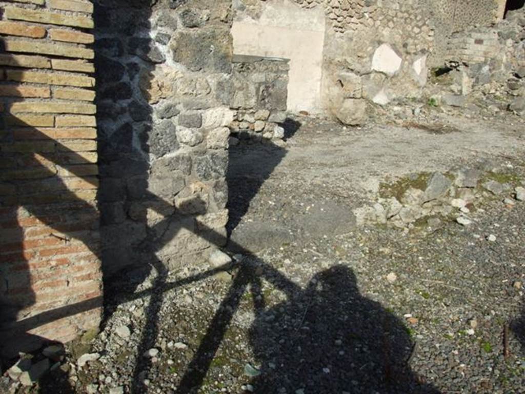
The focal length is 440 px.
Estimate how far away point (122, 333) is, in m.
2.676
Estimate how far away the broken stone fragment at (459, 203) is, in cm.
471.9
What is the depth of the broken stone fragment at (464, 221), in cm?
438.3
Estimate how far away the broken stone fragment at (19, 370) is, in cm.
232.4
